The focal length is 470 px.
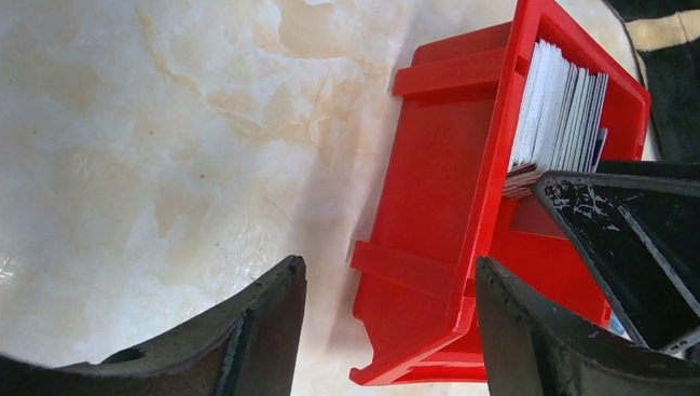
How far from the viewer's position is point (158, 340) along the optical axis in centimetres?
8.2

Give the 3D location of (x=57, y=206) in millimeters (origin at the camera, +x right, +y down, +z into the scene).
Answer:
(-100, 3, 168)

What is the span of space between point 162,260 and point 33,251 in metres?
0.04

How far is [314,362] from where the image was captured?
22.9cm

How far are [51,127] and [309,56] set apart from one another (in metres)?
0.10

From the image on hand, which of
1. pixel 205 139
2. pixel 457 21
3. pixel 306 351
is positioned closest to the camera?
pixel 205 139

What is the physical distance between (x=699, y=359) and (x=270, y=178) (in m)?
0.18

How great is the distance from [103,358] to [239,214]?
7.3 centimetres

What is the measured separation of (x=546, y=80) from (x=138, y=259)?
0.589ft

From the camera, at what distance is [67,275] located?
170 mm

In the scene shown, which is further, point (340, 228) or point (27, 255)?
point (340, 228)

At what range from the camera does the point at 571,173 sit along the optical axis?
0.582 feet

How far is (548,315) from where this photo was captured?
0.09 meters

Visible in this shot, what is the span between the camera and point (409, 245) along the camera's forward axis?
0.690ft

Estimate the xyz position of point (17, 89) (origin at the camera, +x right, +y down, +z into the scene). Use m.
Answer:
(-0.107, -0.035, 0.160)

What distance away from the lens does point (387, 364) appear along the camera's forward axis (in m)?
0.19

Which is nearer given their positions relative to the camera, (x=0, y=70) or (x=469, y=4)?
(x=0, y=70)

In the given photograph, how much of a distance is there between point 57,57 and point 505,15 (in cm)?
24.0

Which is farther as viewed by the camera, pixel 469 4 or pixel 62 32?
pixel 469 4

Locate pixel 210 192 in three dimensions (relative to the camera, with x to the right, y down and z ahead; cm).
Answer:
(-5.6, -0.2, 19.6)

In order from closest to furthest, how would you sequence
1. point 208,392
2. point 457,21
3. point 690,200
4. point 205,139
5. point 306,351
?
point 208,392
point 690,200
point 205,139
point 306,351
point 457,21

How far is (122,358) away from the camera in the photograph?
0.237ft

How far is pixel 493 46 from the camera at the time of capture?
0.637 ft
